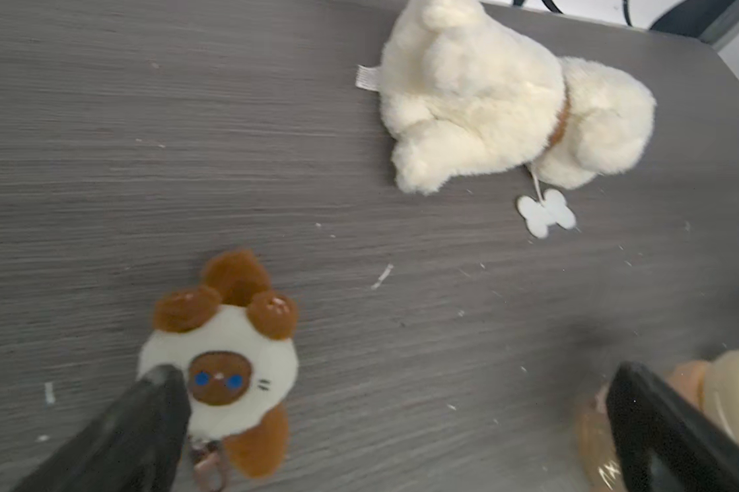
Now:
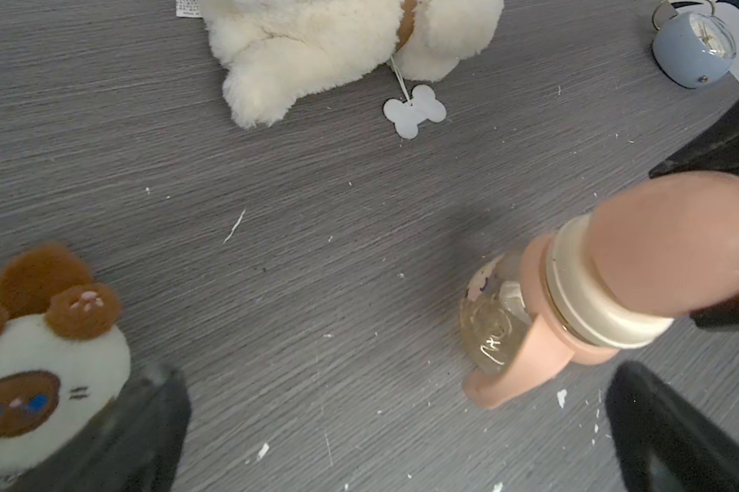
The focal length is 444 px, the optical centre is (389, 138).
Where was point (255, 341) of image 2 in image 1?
[388, 390]
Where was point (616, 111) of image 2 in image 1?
out of view
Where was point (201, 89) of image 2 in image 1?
[368, 150]
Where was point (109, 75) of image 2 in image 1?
[300, 123]
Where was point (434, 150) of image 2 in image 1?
[561, 254]
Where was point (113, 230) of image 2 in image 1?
[288, 253]
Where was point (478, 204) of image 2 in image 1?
[601, 319]
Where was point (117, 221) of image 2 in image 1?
[292, 245]
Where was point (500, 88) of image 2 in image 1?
[629, 211]
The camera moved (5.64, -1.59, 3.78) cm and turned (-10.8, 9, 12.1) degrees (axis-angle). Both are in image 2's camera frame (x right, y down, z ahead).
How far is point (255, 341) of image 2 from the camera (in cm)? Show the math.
Same point in image 1: (388, 390)
Lens distortion: small, but non-square pixels can throw off triangulation
Depth ≈ 25.0 cm
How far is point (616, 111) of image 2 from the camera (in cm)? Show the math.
Same point in image 1: out of view, so can't triangulate
Depth ≈ 47.5 cm
